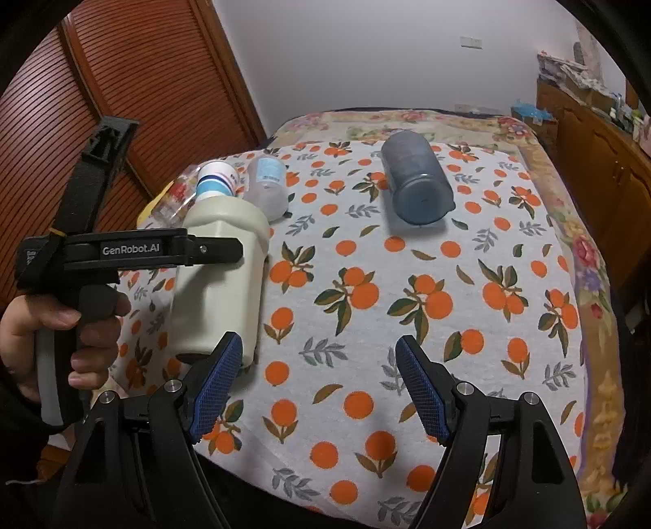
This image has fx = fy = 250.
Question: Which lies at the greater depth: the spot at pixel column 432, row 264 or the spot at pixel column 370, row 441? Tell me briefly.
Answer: The farther one is the spot at pixel column 432, row 264.

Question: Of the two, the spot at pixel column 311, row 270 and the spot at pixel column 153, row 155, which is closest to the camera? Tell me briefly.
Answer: That would be the spot at pixel column 311, row 270.

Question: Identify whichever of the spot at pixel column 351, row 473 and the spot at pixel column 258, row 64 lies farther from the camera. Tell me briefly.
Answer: The spot at pixel column 258, row 64 is the more distant one.

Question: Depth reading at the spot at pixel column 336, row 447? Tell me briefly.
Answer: Estimated at 0.141 m.

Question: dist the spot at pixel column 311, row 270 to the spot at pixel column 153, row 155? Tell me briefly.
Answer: They're about 0.904 m apart.

